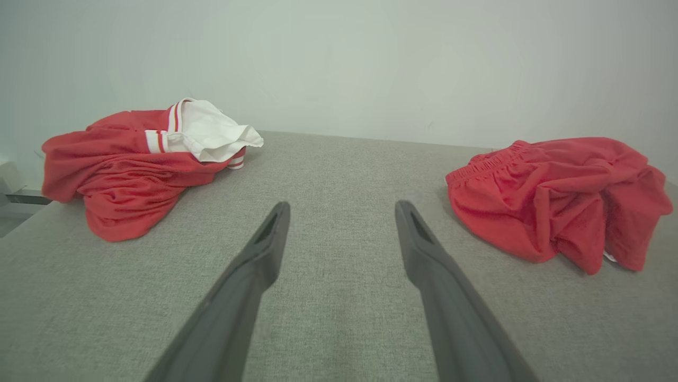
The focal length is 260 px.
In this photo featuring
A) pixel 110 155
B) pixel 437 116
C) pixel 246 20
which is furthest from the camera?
pixel 437 116

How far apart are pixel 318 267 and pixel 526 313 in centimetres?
18.1

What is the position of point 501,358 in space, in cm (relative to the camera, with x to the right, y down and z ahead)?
(3.3, 3.2, 5.2)

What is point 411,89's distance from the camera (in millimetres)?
630

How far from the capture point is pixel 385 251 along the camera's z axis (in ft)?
0.809

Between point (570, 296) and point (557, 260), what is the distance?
0.040 m

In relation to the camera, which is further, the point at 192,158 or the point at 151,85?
the point at 151,85

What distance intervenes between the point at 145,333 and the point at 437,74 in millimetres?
701

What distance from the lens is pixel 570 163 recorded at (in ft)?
0.898

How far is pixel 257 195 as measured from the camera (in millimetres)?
302

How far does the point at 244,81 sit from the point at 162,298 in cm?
56.6

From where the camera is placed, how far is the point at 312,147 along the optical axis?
0.432 meters

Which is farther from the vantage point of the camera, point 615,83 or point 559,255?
point 615,83

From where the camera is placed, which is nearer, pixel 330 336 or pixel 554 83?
pixel 330 336

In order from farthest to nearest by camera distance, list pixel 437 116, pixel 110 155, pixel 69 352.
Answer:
pixel 437 116
pixel 110 155
pixel 69 352

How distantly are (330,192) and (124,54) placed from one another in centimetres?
65.5

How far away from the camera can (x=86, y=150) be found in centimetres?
23.0

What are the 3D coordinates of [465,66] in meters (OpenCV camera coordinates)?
(0.301, -0.327, 0.602)

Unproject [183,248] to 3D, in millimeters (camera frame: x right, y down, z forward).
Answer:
(-144, 41, 235)

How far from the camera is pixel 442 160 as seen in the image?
0.425 meters

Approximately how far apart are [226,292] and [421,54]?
0.675 metres

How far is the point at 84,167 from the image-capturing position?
23.2 cm

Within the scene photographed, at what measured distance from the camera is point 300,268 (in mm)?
226
